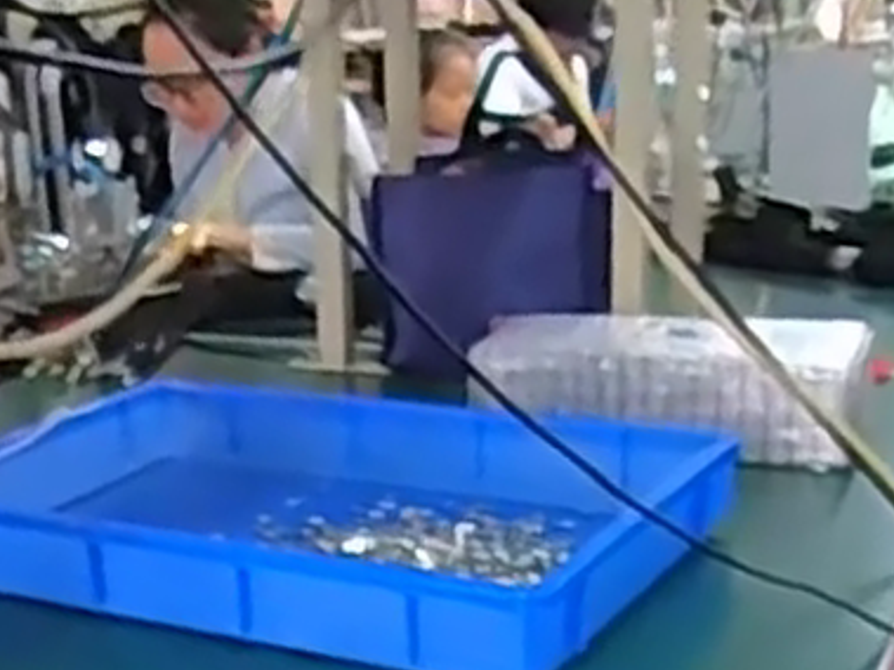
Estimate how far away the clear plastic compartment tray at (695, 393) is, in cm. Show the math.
Opposite edges: (470, 357), (866, 368)
Actual size ≈ 34.8 cm
Apparent size = √((866 − 470)² + (368 − 357)²) = 396 px
Focal length ≈ 1630 px
Distance from the camera = focal length × actual size / apparent size = 1630 × 34.8 / 396 = 143.2 cm
